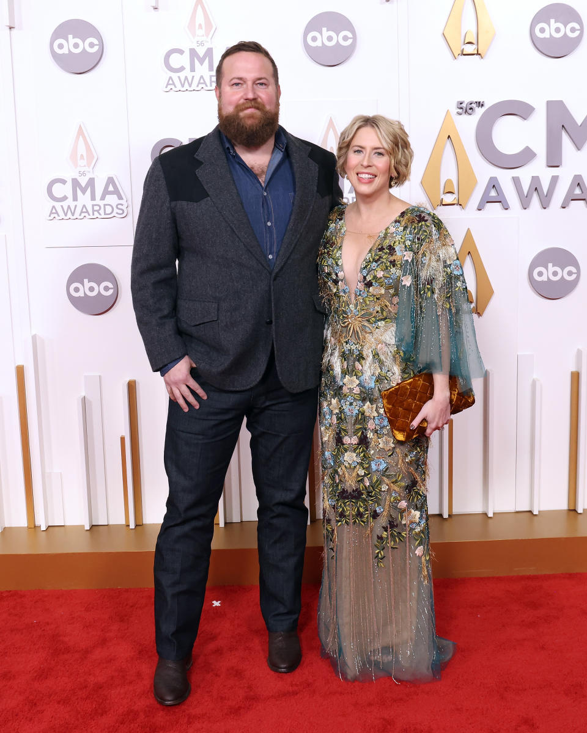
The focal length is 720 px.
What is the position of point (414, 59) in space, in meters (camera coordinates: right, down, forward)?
(0.46, -1.16, 2.73)

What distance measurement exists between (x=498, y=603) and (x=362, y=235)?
140cm

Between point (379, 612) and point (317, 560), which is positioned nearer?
point (379, 612)

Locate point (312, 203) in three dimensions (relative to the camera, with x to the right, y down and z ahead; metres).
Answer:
(0.05, -0.47, 2.06)

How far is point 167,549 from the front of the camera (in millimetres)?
2055

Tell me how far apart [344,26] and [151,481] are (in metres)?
1.94

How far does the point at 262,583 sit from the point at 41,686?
693mm

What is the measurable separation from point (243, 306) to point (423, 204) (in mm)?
585

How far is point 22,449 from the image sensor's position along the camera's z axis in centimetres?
293

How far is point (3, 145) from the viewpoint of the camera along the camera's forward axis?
2.76m

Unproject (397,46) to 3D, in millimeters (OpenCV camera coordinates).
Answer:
(391, -1209, 2723)

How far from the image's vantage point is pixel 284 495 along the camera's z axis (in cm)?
214

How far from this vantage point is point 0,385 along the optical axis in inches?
115

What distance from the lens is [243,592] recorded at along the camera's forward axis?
2.67 meters

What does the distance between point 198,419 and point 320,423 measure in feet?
1.21

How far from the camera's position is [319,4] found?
2.69m

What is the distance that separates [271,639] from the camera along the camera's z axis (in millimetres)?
2186

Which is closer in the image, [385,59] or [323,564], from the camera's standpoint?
[323,564]

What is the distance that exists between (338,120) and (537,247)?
3.06 feet

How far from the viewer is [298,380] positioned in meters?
2.05

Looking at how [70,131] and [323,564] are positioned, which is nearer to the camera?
[323,564]
